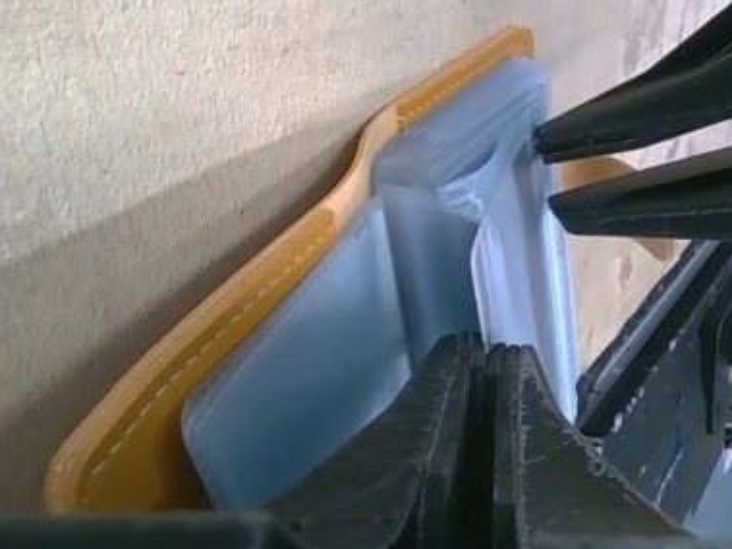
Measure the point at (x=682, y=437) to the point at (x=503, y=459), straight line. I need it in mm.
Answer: 342 mm
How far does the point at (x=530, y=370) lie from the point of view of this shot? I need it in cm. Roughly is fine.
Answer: 12 cm
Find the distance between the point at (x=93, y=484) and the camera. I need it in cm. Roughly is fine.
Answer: 11 cm
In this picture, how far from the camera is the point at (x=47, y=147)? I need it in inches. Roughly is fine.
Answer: 4 in
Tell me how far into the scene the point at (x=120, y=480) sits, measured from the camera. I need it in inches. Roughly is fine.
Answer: 5 in
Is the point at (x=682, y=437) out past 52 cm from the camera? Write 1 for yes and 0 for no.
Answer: 0
